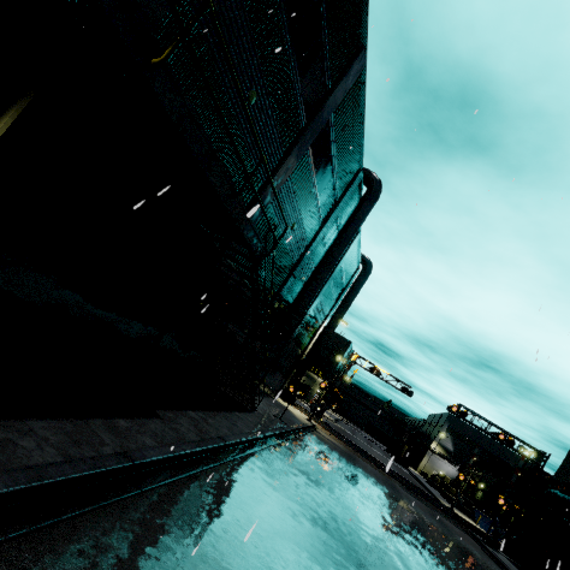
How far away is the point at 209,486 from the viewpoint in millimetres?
7971

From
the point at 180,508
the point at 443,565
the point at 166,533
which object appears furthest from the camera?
the point at 443,565

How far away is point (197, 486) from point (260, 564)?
2.04m

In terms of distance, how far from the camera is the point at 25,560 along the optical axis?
357 cm

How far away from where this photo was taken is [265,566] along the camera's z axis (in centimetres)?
624

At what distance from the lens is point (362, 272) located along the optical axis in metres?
37.0

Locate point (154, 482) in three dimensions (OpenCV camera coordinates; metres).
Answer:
(-2.29, 3.46, 6.47)

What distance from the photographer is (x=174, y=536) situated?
17.9 feet

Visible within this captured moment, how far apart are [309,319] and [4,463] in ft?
92.5

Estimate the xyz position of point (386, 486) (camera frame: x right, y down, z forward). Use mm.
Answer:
(7328, 14557, 27121)

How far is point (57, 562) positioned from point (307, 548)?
585 cm

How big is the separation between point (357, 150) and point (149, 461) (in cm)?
1932

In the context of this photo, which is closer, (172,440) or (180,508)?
(180,508)

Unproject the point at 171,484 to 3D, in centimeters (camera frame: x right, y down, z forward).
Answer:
(-215, 375, 699)

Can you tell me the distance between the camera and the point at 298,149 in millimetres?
15203

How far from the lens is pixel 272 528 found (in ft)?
25.9

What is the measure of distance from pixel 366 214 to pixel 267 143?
39.4ft

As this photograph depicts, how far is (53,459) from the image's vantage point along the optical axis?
4.93 meters

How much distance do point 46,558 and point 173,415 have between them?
21.5 ft

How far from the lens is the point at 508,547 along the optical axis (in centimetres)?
3283

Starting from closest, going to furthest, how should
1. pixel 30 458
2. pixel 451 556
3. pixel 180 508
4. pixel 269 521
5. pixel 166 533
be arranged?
pixel 30 458, pixel 166 533, pixel 180 508, pixel 269 521, pixel 451 556

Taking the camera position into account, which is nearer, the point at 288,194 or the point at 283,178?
the point at 283,178
